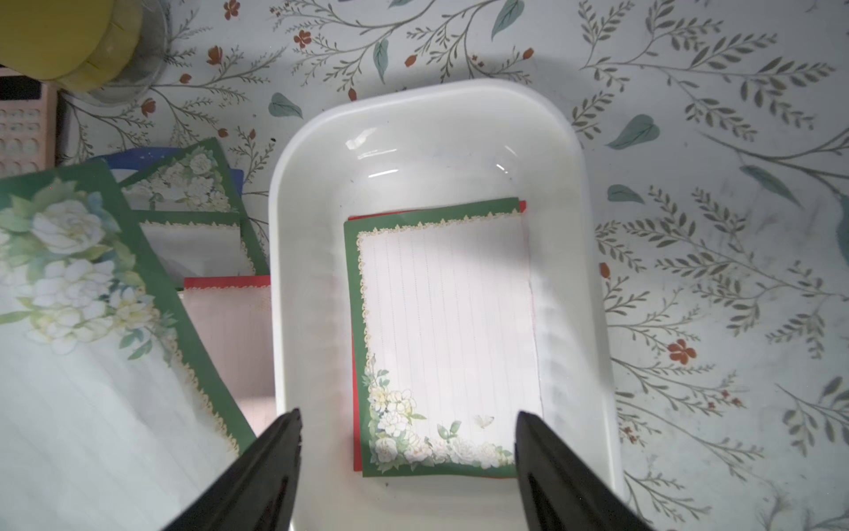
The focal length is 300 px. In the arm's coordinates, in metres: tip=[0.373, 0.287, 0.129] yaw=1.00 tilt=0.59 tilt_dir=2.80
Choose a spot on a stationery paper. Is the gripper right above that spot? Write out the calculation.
Stationery paper: at (445, 330)
Going straight down, the gripper lands at: (438, 358)
Error right in the image ≈ 0.005 m
Error up in the image ≈ 0.018 m
Image right, in the arm's axes = (cos(yaw), sin(yaw)) = (cos(1.00), sin(1.00)) = (0.540, 0.841)
Image up, in the arm's axes = (-sin(yaw), cos(yaw)) = (-0.841, 0.540)
Move = error right × image right + error up × image up = 0.005 × (0.540, 0.841) + 0.018 × (-0.841, 0.540) = (-0.012, 0.014) m
Goal = tip + move = (0.373, 0.287) + (-0.012, 0.014) = (0.361, 0.301) m
Length of the move = √((-0.012)² + 0.014²) = 0.018 m
Lined up (within 0.02 m)? 0.018 < 0.02, so yes
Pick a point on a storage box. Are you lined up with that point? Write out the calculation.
Storage box: at (282, 293)
Going straight down, the gripper lands at: (438, 358)
Error right in the image ≈ -0.083 m
Error up in the image ≈ 0.041 m
Image right, in the arm's axes = (cos(yaw), sin(yaw)) = (cos(1.00), sin(1.00)) = (0.540, 0.841)
Image up, in the arm's axes = (-sin(yaw), cos(yaw)) = (-0.841, 0.540)
Move = error right × image right + error up × image up = -0.083 × (0.540, 0.841) + 0.041 × (-0.841, 0.540) = (-0.079, -0.048) m
Goal = tip + move = (0.373, 0.287) + (-0.079, -0.048) = (0.294, 0.239) m
Length of the move = √((-0.079)² + (-0.048)²) = 0.092 m
Lined up (within 0.02 m)? 0.092 ≥ 0.02, so no
